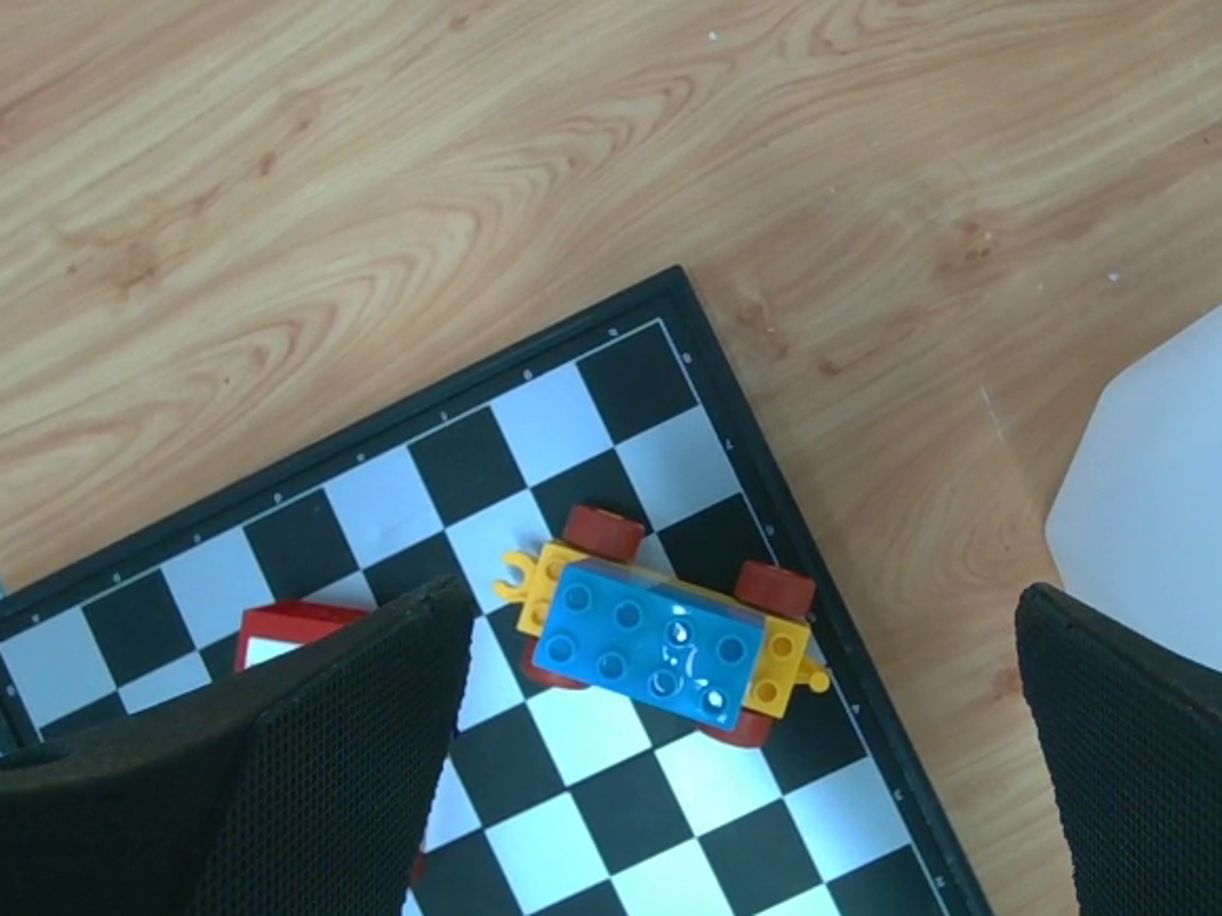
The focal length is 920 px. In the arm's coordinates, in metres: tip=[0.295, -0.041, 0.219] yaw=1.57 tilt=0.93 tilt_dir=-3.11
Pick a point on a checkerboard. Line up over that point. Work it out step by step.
Checkerboard: pixel (651, 851)
Going straight down, the gripper lands at: (771, 560)
Error right in the picture ≈ -0.044 m
Error up in the picture ≈ -0.108 m
Picture right, in the arm's axes = (cos(yaw), sin(yaw)) = (cos(1.57), sin(1.57)) = (0.001, 1.000)
Picture up, in the arm's axes = (-sin(yaw), cos(yaw)) = (-1.000, 0.001)
Move = error right × picture right + error up × picture up = -0.044 × (0.001, 1.000) + (-0.108) × (-1.000, 0.001) = (0.108, -0.044) m
New position = tip + move = (0.295, -0.041) + (0.108, -0.044) = (0.403, -0.085) m
Distance to move = √(0.108² + (-0.044)²) = 0.117 m
Lined up before the move (within 0.02 m)? 0.117 ≥ 0.02, so no
